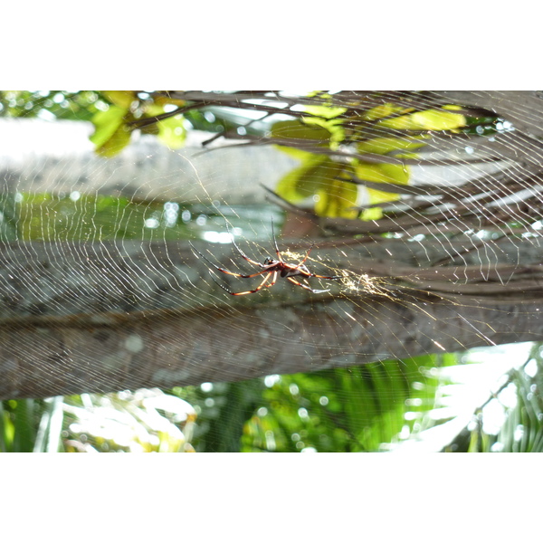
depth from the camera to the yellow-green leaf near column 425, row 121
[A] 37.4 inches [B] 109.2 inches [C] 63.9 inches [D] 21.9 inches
[A] 37.4 inches
